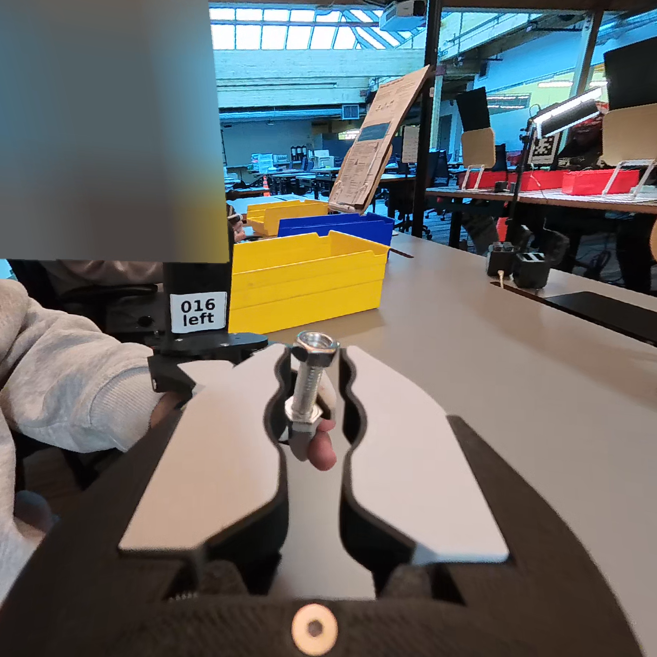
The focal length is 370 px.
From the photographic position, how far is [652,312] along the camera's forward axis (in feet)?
1.926

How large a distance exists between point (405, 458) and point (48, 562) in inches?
2.69

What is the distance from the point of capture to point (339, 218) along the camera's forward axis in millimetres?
1183

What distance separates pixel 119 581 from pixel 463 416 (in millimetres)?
359

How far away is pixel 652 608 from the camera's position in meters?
0.197

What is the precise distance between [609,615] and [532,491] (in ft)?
0.076

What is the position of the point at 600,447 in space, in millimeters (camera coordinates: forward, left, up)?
(318, -232, -104)

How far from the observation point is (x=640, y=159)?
178.1 cm

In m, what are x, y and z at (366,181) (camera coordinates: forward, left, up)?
(1.295, -0.124, 0.471)

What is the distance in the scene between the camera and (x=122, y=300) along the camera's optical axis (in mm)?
1016

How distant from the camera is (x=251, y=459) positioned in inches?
3.09

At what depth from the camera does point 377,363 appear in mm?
117

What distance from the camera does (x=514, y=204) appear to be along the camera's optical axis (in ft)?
7.399

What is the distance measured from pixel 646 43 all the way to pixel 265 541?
226.4cm

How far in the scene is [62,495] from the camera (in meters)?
1.117

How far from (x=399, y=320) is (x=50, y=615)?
0.581 m

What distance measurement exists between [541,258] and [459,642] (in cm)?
80.3

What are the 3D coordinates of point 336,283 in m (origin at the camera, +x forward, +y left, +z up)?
(0.594, -0.012, 0.066)
